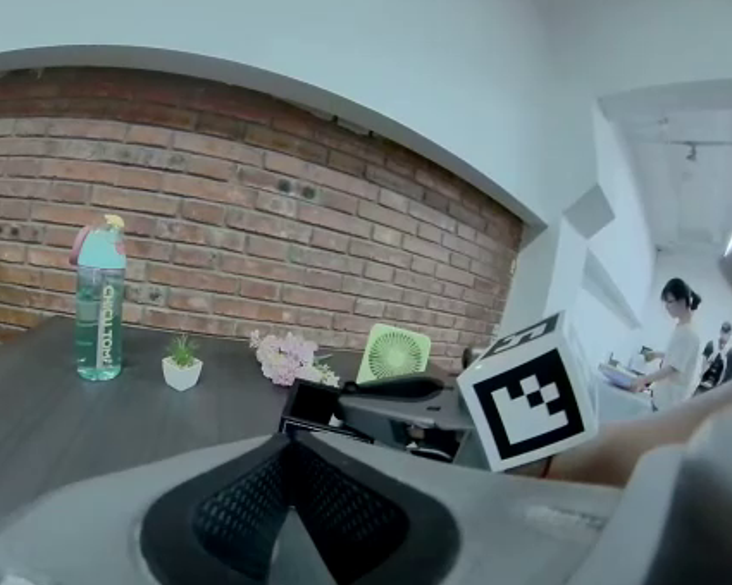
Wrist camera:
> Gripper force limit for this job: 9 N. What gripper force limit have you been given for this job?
My gripper force limit for this job is 9 N.
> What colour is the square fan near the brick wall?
The fan is light green.
> Farther one, the point at [297, 203] or the point at [257, 346]?
point at [297, 203]
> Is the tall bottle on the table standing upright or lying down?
Standing upright
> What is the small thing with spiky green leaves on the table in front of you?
It is a small potted plant.
> Less than 100 centimeters from the camera: is that where the point at [352, 159] is? True or false?
True.
> Out of the holder seen at [310, 406] and the point at [322, 123], which one is the farther away?
point at [322, 123]
